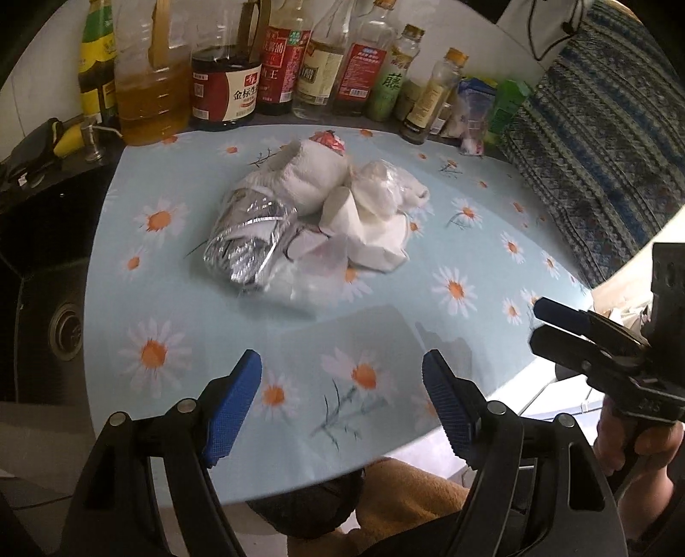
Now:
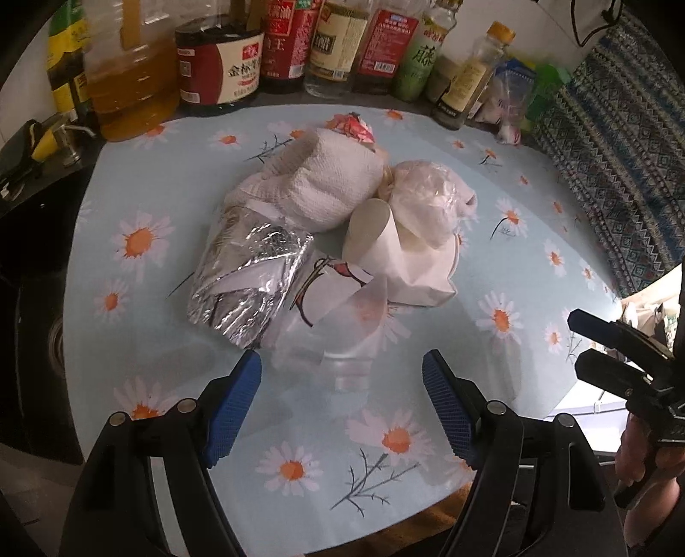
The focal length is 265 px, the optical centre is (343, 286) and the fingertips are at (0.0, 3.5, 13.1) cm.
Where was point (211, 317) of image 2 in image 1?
[223, 253]
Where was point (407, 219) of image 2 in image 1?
[364, 199]
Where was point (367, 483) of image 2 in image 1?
[340, 414]
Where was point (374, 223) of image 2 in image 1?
[339, 201]
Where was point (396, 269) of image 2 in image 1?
[355, 233]
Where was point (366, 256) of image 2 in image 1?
[332, 222]
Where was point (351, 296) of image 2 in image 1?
[321, 244]
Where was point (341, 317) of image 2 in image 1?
[314, 262]
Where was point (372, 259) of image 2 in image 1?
[336, 223]
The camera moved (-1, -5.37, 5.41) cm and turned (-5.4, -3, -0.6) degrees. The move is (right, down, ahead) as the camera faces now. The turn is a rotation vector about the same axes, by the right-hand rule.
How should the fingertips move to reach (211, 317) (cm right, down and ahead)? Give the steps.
In image 1: (223, 253)
Lens distortion: small
Without the rotation = (223, 253) rotated by (5.4, 3, 0.6) degrees = (238, 227)
Shift in y = 227 - 317 = -90 px
Pixels from centre = 227 - 286 = -59 px
Depth = (focal length * move down - pixels from centre * move ahead) / shift = (265 * (-5.37) - (-59) * 5.41) / (-90) = (-1423.05 - (-319.19)) / (-90) = -1103.86 / (-90) = 12.3 cm
Right of the camera ~ -6.8 cm
Down from the camera ~ 1.6 cm
Offset = (right, down, depth) - fingertips = (-6.8, 1.6, 12.3) - (0.0, 3.5, 13.1) = (-6.8, -1.9, -0.8) cm
Is that point where the fingertips would close? no
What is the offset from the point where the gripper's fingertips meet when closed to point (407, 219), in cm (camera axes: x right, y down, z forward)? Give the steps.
In image 1: (364, 199)
Lens distortion: small
Without the rotation = (364, 199) rotated by (5.4, 3, 0.6) degrees = (380, 170)
Shift in y = 170 - 219 = -49 px
Pixels from centre = 170 - 286 = -116 px
Depth = (focal length * move down - pixels from centre * move ahead) / shift = (265 * (-5.37) - (-116) * 5.41) / (-49) = (-1423.05 - (-627.56)) / (-49) = -795.49 / (-49) = 16.2 cm
Right of the camera ~ 4.1 cm
Down from the camera ~ -4.3 cm
Offset = (right, down, depth) - fingertips = (4.1, -4.3, 16.2) - (0.0, 3.5, 13.1) = (4.1, -7.8, 3.1) cm
Is that point where the fingertips would close? no
